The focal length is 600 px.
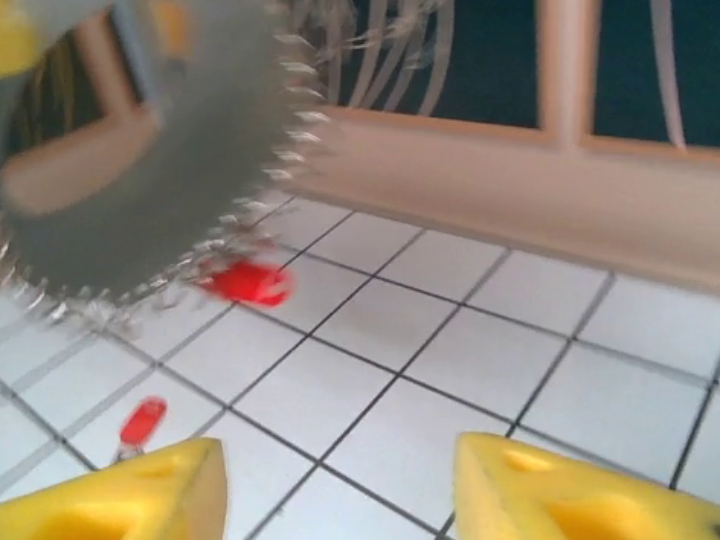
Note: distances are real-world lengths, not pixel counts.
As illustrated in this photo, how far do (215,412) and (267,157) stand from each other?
301 mm

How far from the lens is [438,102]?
62.0 cm

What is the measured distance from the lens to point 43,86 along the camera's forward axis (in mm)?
762

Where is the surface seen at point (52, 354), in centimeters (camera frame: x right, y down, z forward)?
(-30.2, 8.3, 57.8)

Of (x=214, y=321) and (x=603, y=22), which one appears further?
(x=214, y=321)

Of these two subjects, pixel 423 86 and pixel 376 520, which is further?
pixel 423 86

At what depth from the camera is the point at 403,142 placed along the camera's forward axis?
67.6cm

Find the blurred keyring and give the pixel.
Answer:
(168, 202)

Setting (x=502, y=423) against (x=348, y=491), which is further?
(x=502, y=423)

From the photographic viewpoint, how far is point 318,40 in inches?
26.60

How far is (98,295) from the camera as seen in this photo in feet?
0.893

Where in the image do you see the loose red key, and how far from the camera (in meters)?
[142,420], 0.485 meters

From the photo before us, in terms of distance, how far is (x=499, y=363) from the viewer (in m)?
0.484

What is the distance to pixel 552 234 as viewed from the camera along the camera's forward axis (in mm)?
613

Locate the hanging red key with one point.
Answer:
(246, 281)

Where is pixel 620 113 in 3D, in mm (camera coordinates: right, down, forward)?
(220, -133, 515)

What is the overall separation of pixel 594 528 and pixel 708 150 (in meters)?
0.499

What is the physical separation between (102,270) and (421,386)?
0.283 metres

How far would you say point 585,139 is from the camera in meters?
0.546

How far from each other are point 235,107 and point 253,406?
0.307 metres
